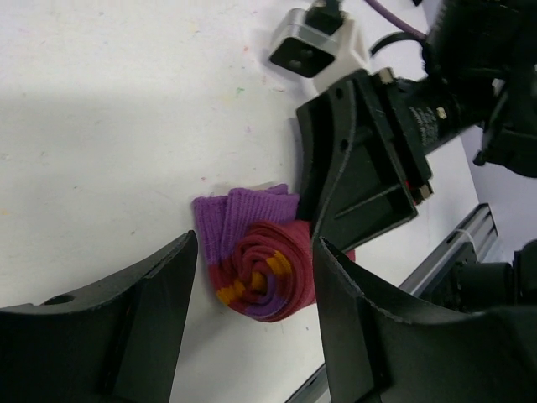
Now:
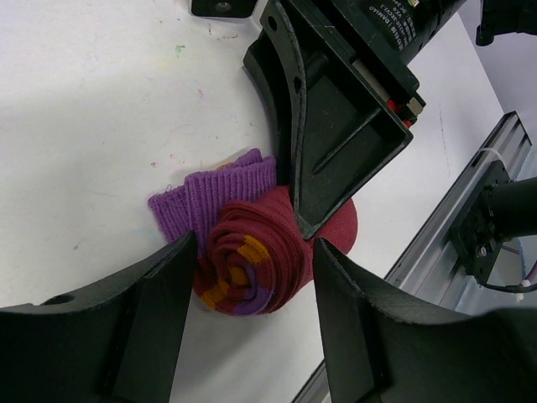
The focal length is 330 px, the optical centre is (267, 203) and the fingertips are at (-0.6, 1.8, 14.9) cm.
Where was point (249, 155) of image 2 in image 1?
[279, 188]
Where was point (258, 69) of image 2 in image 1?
[308, 123]
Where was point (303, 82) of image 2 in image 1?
[349, 145]
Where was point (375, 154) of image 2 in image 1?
[384, 219]
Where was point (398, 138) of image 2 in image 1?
[405, 212]
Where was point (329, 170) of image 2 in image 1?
[346, 220]
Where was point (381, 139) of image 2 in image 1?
[391, 209]
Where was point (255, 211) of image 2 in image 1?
[283, 234]
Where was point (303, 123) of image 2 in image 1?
[339, 176]
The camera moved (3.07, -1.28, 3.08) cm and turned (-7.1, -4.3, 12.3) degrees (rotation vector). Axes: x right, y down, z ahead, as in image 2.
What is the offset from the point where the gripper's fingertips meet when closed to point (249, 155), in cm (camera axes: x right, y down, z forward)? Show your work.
Same point in image 1: (279, 188)
Lens distortion: small
With the camera's turn undone = (279, 188) rotated by (7.1, 4.3, -12.3) degrees = (296, 142)
Shift in x = 296 - 249 = 47 px
Pixels from centre = 296 - 267 = 29 px
Depth = (focal length · move right - pixels from centre · move ahead) / shift = (330 · 3.07 - 29 · 3.08) / 47 = (1013.1 - 89.32) / 47 = 923.78 / 47 = 19.7 cm
Right of the camera = (x - centre x) · depth / focal length = (249 - 267) · 19.7 / 330 = -1.1 cm
Down from the camera = (y - centre y) · depth / focal length = (155 - 203) · 19.7 / 330 = -2.9 cm
Offset = (right, down, depth) - fingertips = (-1.1, -2.9, 19.7) - (-0.6, 1.8, 14.9) = (-0.5, -4.7, 4.8) cm
Between the fingers? no
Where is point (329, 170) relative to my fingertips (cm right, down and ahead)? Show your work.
Same point in image 1: (346, 220)
Lens distortion: small
With the camera's turn undone = (346, 220) rotated by (7.1, 4.3, -12.3) degrees = (370, 159)
Shift in x = 370 - 329 = 41 px
Pixels from centre = 370 - 267 = 103 px
Depth = (focal length · move right - pixels from centre · move ahead) / shift = (330 · 3.07 - 103 · 3.08) / 41 = (1013.1 - 317.24) / 41 = 695.86 / 41 = 17.0 cm
Right of the camera = (x - centre x) · depth / focal length = (329 - 267) · 17.0 / 330 = 3.2 cm
Down from the camera = (y - centre y) · depth / focal length = (170 - 203) · 17.0 / 330 = -1.7 cm
Offset = (right, down, depth) - fingertips = (3.2, -1.7, 17.0) - (-0.6, 1.8, 14.9) = (3.8, -3.5, 2.1) cm
Between the fingers? no
